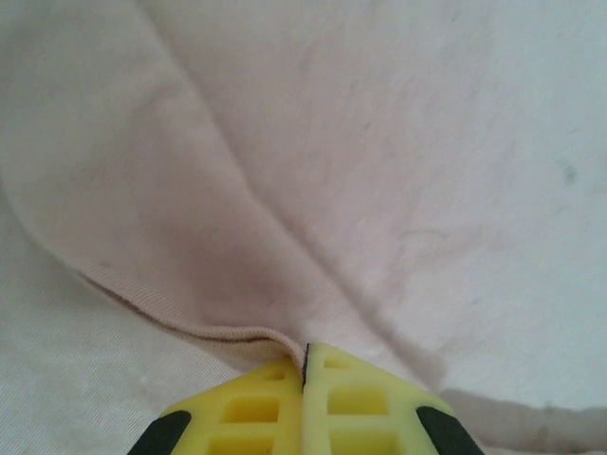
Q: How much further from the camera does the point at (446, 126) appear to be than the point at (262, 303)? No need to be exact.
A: 2 cm
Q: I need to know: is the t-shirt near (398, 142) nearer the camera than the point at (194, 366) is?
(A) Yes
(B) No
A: (B)
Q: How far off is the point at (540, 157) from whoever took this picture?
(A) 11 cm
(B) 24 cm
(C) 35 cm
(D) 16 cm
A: (D)
